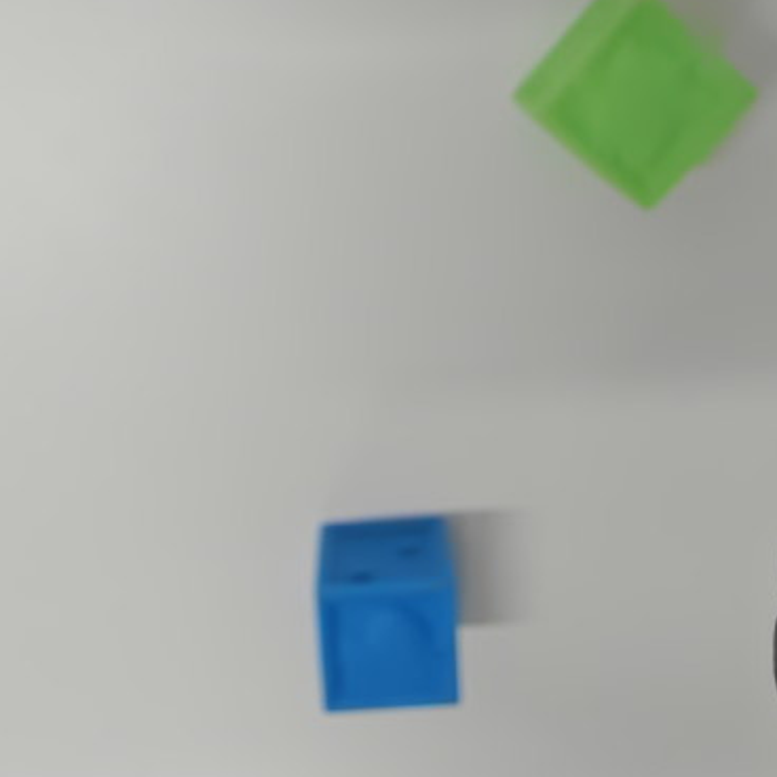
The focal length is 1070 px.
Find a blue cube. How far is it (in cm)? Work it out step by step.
Pixel: (387, 613)
Edge pixels: (383, 520), (393, 708)
Size in pixels = sqrt((393 - 383)**2 + (708 - 520)**2) = 188 px
Actual size ~ 7.4 cm
Depth = focal length * actual size / size in pixels = 1070 * 7.4 / 188 = 42.1 cm
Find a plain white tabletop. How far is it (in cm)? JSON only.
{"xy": [68, 186], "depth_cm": 41.4}
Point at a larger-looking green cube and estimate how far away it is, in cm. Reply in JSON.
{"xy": [636, 96], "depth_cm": 36.2}
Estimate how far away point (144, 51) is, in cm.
40.2
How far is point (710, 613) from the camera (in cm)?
47.1
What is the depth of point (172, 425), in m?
0.442
